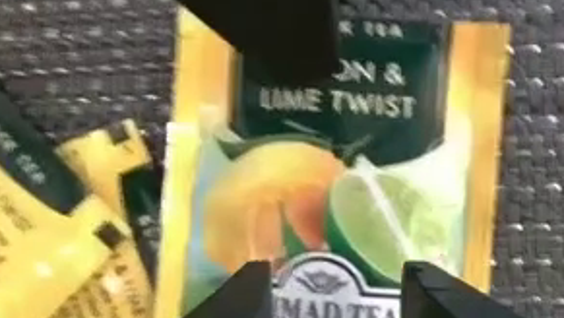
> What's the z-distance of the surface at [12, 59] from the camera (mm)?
141 millimetres.
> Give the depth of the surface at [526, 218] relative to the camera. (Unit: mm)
125 millimetres.
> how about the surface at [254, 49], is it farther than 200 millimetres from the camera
No.
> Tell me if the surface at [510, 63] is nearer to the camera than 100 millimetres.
No.
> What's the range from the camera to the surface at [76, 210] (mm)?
127 millimetres.
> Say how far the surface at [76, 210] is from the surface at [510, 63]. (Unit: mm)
93 millimetres.
